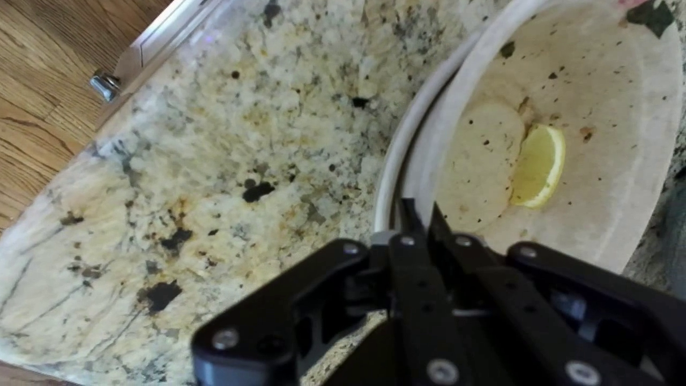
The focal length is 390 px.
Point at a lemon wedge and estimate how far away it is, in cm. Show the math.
Pixel: (539, 166)
Edge pixels: (527, 207), (551, 127)
Apparent size = sqrt((551 - 527)^2 + (207 - 127)^2) = 84 px
True size: about 5.3 cm
Depth = focal length * true size / apparent size = 390 * 5.3 / 84 = 24.6 cm
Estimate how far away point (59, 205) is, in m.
0.181
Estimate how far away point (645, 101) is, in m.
0.215
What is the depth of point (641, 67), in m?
0.206
